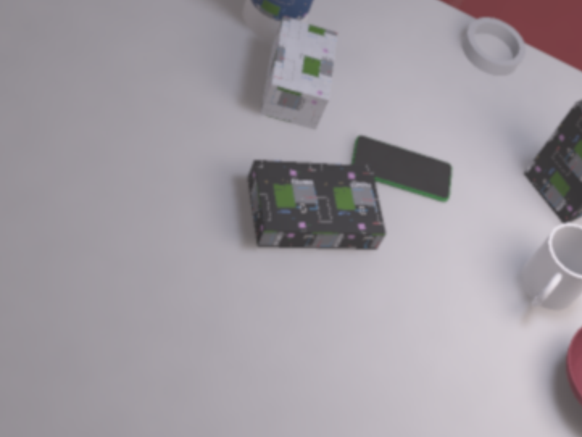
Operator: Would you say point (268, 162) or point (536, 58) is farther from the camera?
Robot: point (536, 58)
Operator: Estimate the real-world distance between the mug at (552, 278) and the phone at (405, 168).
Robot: 0.25 meters
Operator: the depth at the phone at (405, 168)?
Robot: 1.42 meters
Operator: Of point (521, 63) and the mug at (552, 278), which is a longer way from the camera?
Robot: point (521, 63)
